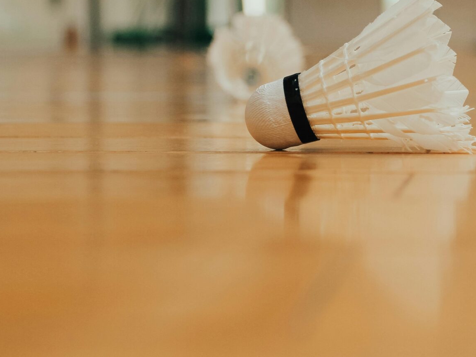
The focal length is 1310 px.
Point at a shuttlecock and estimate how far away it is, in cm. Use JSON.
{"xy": [374, 87], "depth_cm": 47.1}
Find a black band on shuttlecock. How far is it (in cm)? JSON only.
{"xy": [297, 109], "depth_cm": 48.7}
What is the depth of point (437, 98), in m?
0.456
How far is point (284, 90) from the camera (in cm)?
48.6
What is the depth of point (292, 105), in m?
0.487
